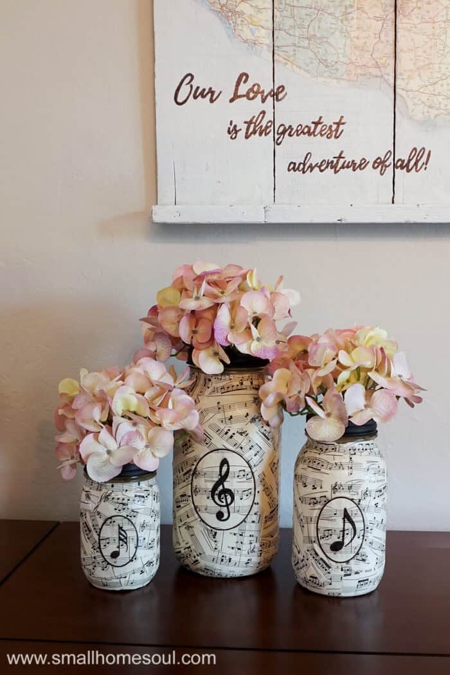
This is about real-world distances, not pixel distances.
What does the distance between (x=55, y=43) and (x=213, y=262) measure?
0.43 metres

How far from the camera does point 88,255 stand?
1.03 m

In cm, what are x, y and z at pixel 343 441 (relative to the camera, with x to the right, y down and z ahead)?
(15, 13, 77)

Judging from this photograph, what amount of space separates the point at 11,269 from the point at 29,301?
0.20 ft

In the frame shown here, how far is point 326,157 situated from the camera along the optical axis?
97 centimetres

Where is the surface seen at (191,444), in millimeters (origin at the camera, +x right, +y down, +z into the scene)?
(-44, 140, 821)

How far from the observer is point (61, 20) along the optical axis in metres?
1.00

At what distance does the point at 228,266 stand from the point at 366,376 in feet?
0.75

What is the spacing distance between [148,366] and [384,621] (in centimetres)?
41

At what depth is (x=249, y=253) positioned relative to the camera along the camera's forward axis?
1010 mm

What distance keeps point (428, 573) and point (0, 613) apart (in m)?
0.55

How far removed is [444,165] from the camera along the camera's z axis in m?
0.97

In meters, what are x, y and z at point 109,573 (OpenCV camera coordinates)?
(-0.14, 0.29, 0.78)

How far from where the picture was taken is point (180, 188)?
99cm

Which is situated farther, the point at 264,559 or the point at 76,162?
the point at 76,162

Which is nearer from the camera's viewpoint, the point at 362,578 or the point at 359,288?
the point at 362,578

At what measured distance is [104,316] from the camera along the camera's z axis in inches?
40.8

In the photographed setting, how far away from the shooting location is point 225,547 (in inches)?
31.9

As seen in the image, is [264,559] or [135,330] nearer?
[264,559]

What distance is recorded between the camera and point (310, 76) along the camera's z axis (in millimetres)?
965

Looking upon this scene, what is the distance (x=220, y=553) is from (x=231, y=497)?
8cm
